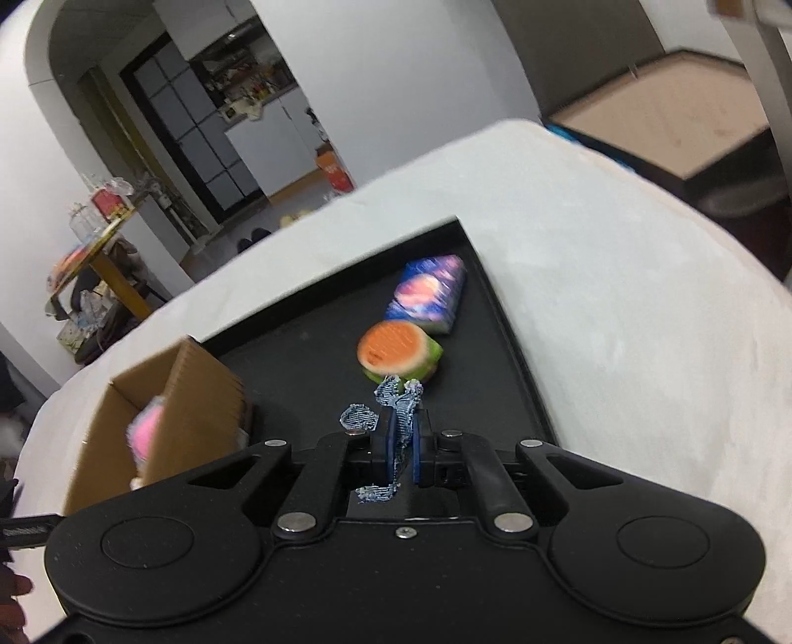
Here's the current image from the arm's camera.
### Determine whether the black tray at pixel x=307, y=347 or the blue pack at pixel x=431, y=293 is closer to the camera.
Looks like the blue pack.

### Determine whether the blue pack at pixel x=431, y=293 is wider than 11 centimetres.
No.

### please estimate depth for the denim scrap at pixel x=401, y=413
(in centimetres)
13.6 centimetres, roughly.

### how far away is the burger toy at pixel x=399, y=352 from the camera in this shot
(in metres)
Somewhere near 0.233 metres.

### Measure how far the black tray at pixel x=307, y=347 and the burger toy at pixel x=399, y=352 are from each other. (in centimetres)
About 12.1 centimetres apart.

